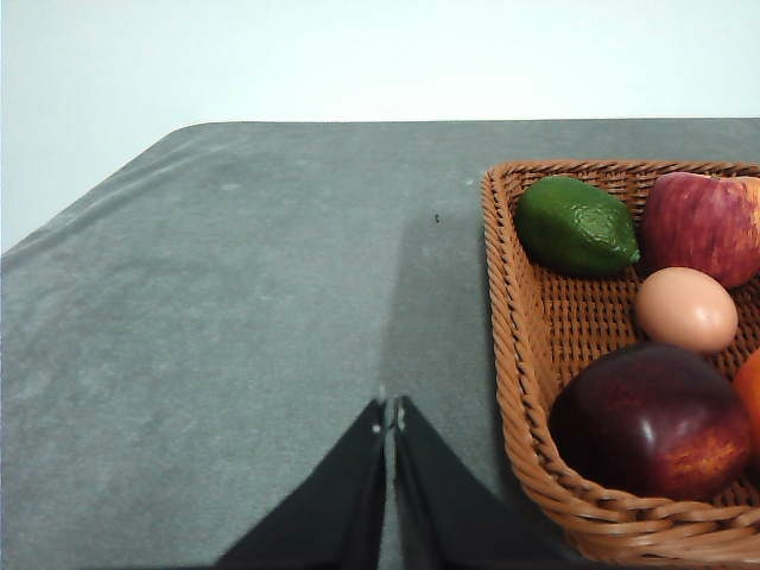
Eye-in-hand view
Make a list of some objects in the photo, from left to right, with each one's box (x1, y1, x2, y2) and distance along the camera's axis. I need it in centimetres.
- brown wicker basket: [482, 160, 760, 568], 31.8 cm
- green avocado: [514, 176, 640, 277], 33.8 cm
- red apple: [549, 342, 752, 500], 18.7 cm
- brown egg: [635, 267, 739, 354], 27.0 cm
- red apple: [640, 172, 760, 289], 30.5 cm

